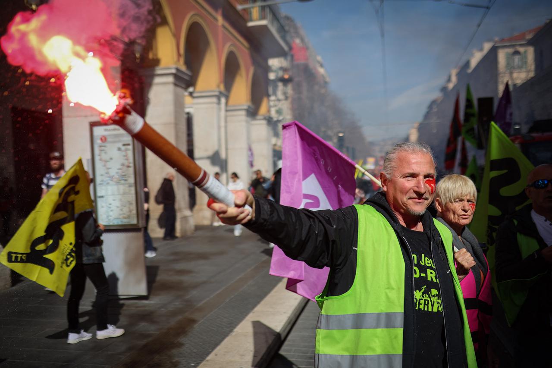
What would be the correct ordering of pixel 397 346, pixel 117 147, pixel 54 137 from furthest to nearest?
1. pixel 54 137
2. pixel 117 147
3. pixel 397 346

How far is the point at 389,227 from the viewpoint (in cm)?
200

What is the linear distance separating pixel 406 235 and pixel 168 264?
22.9ft

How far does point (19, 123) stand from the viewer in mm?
3578

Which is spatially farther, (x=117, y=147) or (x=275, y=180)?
(x=275, y=180)

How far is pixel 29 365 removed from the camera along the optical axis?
12.5 ft

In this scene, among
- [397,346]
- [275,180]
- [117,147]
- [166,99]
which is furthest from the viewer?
[166,99]

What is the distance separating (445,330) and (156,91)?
11031 mm

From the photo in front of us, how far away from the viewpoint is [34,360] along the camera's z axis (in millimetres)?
3904

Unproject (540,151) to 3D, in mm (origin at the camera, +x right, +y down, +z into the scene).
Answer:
(5147, -638, 8359)

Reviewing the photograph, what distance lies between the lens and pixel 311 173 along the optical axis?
138 inches

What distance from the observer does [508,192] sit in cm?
411

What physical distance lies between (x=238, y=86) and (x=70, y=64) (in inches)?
650

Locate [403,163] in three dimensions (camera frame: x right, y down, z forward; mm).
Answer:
(631, -102, 2127)

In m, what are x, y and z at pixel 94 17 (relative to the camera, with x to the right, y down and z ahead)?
(-1.74, -1.59, 4.11)

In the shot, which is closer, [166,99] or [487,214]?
[487,214]

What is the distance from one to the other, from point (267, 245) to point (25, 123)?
23.9ft

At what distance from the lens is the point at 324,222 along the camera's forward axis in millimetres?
1862

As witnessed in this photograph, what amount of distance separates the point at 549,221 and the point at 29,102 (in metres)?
4.40

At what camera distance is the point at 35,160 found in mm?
3715

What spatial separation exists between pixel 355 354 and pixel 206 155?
13.6 metres

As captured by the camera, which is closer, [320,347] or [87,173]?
[320,347]

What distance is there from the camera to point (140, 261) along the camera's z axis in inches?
232
